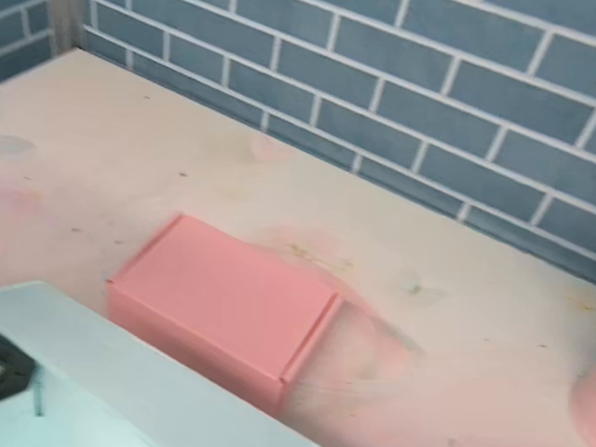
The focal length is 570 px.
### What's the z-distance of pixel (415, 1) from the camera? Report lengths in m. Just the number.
0.592

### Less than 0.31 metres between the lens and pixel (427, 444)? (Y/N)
N

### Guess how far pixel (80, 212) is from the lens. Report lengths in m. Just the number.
0.530

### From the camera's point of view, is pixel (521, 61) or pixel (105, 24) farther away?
pixel (105, 24)

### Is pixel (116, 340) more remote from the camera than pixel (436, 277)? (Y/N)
N

